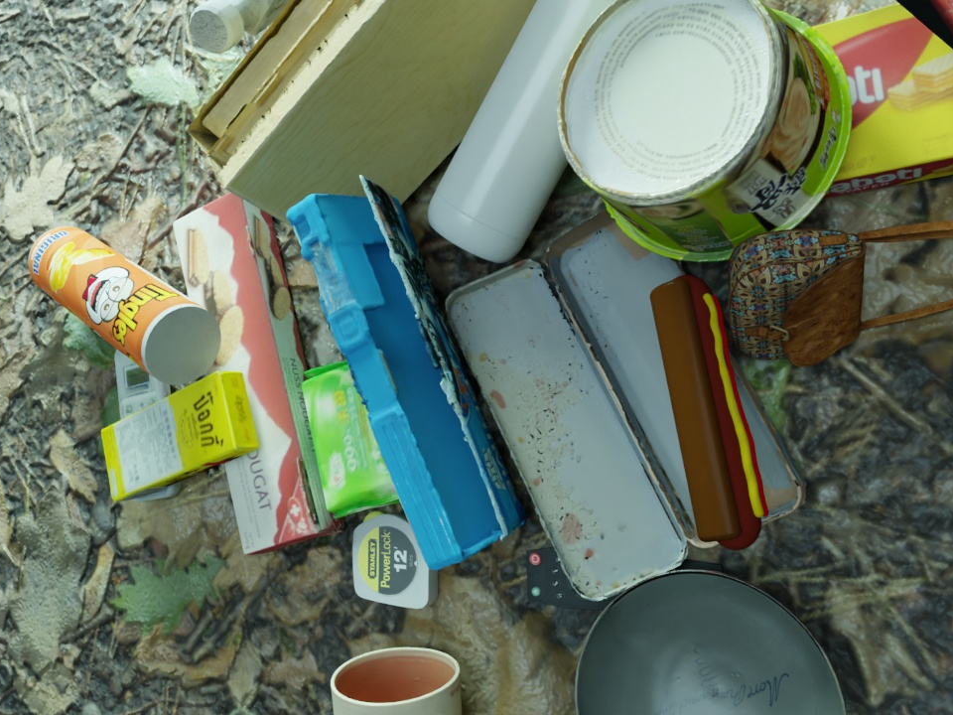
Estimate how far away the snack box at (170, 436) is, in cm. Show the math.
Edges: (106, 462), (249, 406)
Actual size across the view ≈ 11.8 cm
Apparent size = √((249 − 106)² + (462 − 406)²) = 154 px
Focal length ≈ 910 px
Distance from the camera = focal length × actual size ÷ apparent size = 910 × 11.8 ÷ 154 = 69.7 cm
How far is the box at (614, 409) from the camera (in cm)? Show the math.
Edges: (555, 241), (708, 548)
Actual size across the view ≈ 21.2 cm
Apparent size = √((708 − 555)² + (548 − 241)²) = 343 px
Distance from the camera = focal length × actual size ÷ apparent size = 910 × 21.2 ÷ 343 = 56.2 cm
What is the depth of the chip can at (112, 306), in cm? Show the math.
Edges: (31, 246), (214, 364)
Actual size across the view ≈ 17.3 cm
Apparent size = √((214 − 31)² + (364 − 246)²) = 218 px
Distance from the camera = focal length × actual size ÷ apparent size = 910 × 17.3 ÷ 218 = 72.2 cm
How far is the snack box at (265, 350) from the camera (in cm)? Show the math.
Edges: (219, 200), (292, 544)
Actual size across the view ≈ 27.0 cm
Apparent size = √((292 − 219)² + (544 − 200)²) = 352 px
Distance from the camera = focal length × actual size ÷ apparent size = 910 × 27.0 ÷ 352 = 69.8 cm
